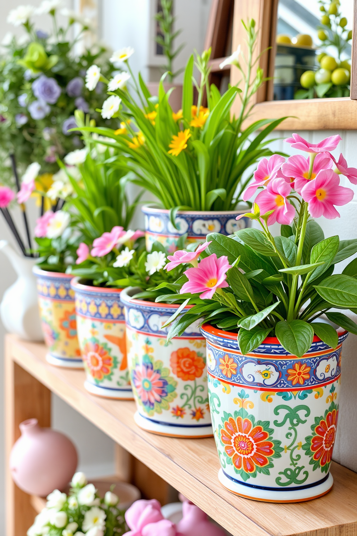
What's the spatial distance between the pink ceramic vase at pixel column 42, row 459 and the white ceramic pot base at pixel column 276, row 495? Use a full sentence. A string stretched from the pink ceramic vase at pixel column 42, row 459 to the white ceramic pot base at pixel column 276, row 495 would measure 25.4 in.
What's the spatial distance between the floral patterned flower pot at pixel column 273, row 417 and point column 108, row 341? Use a full sentence. A string stretched from the floral patterned flower pot at pixel column 273, row 417 to point column 108, row 341 would measure 13.9 in.
What's the spatial distance between the yellow patterned planter at pixel column 58, row 318 and point column 314, row 366? Use a full sentence. A string stretched from the yellow patterned planter at pixel column 58, row 318 to point column 314, row 366 would measure 22.0 in.
